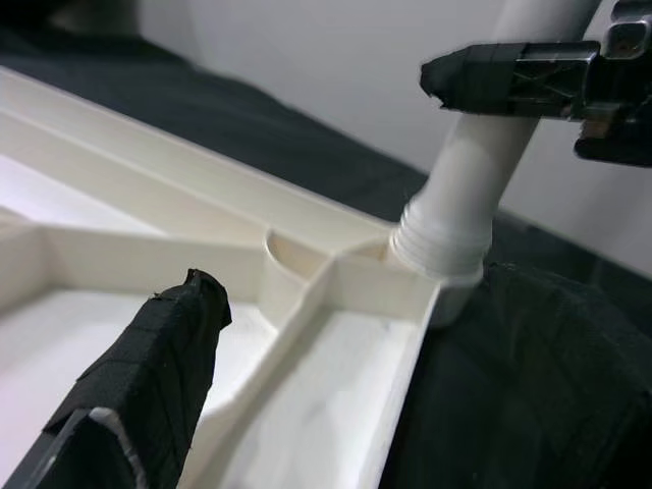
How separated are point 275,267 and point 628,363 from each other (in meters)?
0.173

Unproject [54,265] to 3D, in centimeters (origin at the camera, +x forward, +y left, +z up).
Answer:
(19.4, 12.8, -1.0)

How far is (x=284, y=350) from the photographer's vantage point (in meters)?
0.192

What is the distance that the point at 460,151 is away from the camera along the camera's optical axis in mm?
223

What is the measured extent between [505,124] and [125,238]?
7.66 inches

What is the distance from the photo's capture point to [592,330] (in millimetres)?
69

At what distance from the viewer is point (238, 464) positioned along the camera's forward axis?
145 mm

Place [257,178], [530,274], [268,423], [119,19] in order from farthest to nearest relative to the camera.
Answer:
[119,19], [257,178], [268,423], [530,274]

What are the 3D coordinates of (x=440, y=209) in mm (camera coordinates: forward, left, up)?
(232, -63, 20)

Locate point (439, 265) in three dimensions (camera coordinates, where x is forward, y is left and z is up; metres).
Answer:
(0.235, -0.063, -0.012)

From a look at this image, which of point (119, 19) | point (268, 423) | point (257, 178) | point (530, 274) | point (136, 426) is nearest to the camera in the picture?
point (136, 426)

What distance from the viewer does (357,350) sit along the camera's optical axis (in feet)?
0.694

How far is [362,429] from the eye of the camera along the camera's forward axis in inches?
6.80

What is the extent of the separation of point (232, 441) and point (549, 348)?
0.119 metres

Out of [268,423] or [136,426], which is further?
[268,423]

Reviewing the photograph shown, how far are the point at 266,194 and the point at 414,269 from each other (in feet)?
0.357

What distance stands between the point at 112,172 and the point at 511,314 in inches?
10.51

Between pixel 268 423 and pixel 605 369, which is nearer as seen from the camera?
pixel 605 369

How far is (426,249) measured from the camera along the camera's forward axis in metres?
0.238

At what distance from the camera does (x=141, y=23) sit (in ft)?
2.844

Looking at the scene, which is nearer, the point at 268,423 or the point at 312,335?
the point at 268,423

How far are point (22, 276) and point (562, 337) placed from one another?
0.207 metres

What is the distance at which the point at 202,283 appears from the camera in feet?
0.302
